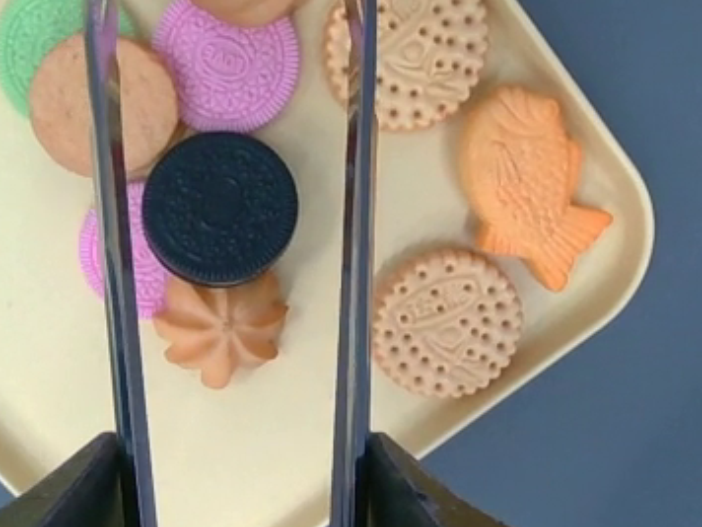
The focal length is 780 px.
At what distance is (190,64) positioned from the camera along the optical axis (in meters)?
0.230

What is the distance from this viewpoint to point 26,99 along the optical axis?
0.227 metres

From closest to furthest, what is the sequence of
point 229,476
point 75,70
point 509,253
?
point 75,70 → point 509,253 → point 229,476

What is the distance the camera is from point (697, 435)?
274 millimetres

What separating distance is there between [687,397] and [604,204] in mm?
76

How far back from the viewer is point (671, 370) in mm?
269

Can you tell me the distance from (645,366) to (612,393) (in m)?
0.014

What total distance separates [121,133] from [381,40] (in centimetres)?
8.0

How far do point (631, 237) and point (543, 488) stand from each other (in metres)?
0.092

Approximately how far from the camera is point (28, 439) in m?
0.257

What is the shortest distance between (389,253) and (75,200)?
0.334 feet

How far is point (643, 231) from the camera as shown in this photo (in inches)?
9.67

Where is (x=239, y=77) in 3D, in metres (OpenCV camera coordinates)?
(-0.033, -0.054, 0.232)

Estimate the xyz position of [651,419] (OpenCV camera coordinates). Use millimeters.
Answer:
(102, 54, 272)

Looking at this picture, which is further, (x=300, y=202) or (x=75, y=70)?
(x=300, y=202)

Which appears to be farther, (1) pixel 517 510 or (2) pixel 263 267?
(1) pixel 517 510

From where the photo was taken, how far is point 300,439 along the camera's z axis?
0.263 meters

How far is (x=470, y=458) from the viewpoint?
10.65 inches

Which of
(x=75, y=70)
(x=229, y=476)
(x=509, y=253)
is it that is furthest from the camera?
(x=229, y=476)

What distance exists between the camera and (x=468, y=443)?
269 millimetres

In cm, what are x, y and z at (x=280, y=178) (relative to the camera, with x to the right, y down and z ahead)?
(-2.1, -2.5, 22.9)
